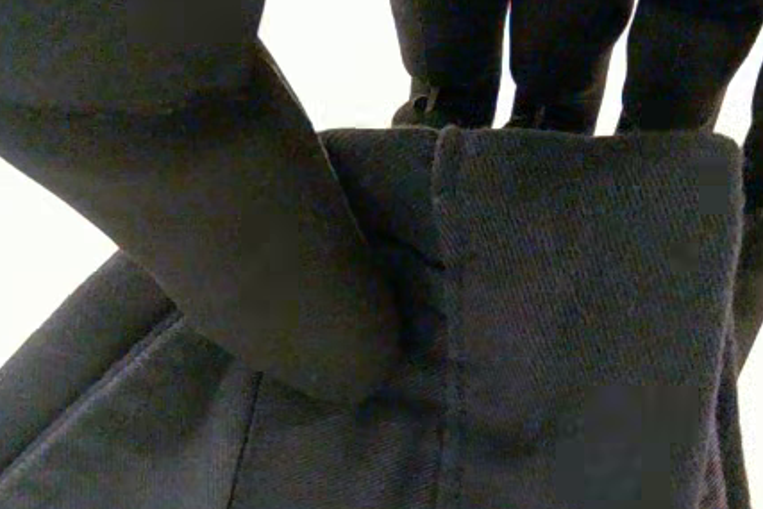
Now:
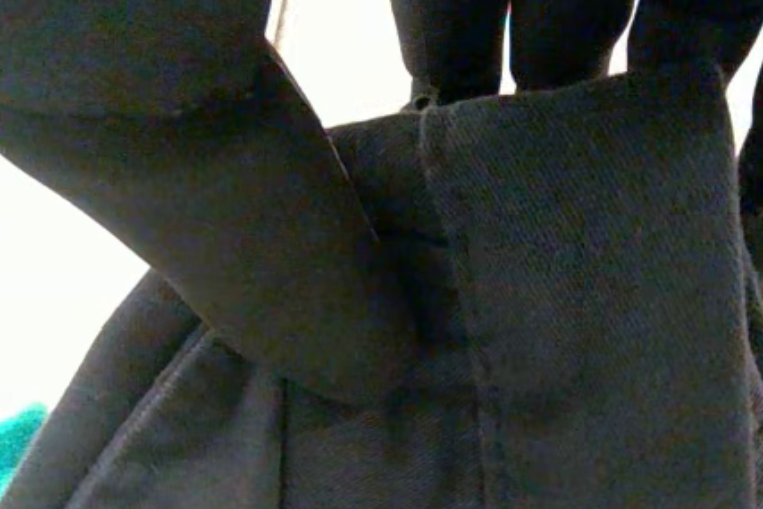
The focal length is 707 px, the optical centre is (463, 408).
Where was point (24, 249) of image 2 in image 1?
out of view
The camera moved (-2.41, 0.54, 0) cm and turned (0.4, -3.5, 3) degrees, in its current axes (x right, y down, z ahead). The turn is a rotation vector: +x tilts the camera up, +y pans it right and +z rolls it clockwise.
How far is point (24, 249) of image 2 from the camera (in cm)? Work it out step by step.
Match in image 1: out of view, so can't triangulate
Estimated depth ≈ 60.3 cm
